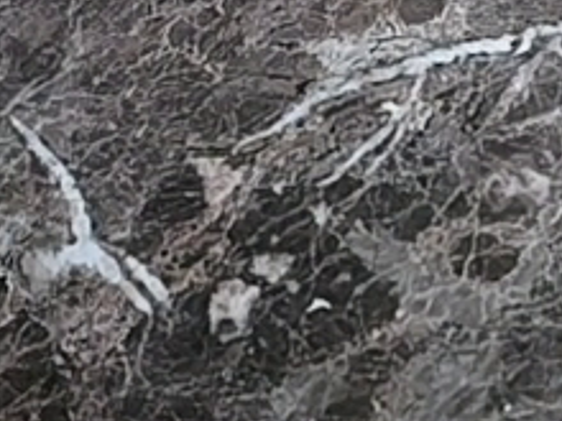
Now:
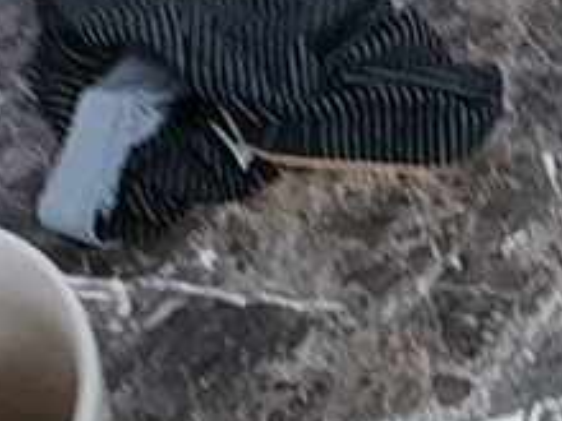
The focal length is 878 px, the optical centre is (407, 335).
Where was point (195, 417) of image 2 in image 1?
[74, 37]
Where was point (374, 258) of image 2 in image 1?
out of view
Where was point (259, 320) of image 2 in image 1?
out of view
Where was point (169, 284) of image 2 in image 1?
out of view
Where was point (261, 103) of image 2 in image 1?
out of view
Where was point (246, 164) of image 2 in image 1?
out of view
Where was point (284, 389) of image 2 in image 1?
out of view
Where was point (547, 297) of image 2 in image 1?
out of view
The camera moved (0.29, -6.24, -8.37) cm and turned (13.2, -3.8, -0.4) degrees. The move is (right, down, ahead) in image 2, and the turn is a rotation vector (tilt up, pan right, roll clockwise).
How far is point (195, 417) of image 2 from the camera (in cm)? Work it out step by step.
In image 1: (74, 37)
Lens distortion: too large to triangulate
Estimated depth ≈ 33.4 cm
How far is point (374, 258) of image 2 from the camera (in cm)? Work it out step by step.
In image 1: out of view, so can't triangulate
Estimated depth ≈ 37.9 cm
